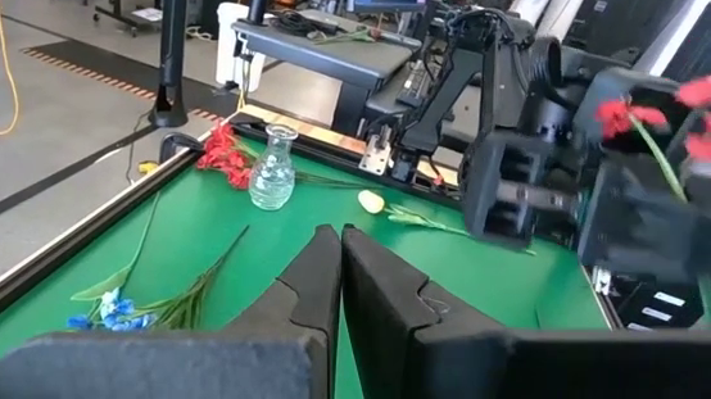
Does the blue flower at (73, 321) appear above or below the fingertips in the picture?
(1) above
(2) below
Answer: (2) below
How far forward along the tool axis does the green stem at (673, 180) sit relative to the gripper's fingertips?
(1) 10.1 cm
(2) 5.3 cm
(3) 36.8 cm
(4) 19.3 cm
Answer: (1) 10.1 cm
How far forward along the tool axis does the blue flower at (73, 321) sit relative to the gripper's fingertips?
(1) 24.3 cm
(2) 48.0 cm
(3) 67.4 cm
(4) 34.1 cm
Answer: (1) 24.3 cm
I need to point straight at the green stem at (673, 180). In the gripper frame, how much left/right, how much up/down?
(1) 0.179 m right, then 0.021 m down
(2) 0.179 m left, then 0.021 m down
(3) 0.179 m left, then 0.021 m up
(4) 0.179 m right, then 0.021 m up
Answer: (1) 0.179 m right, then 0.021 m down
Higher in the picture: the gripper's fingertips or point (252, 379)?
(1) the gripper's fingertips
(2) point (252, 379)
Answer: (1) the gripper's fingertips
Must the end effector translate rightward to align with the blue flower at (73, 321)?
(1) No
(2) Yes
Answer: (1) No
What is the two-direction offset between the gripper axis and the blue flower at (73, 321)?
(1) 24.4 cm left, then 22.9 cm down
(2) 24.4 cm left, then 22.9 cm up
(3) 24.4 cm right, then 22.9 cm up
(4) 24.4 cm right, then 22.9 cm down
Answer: (1) 24.4 cm left, then 22.9 cm down
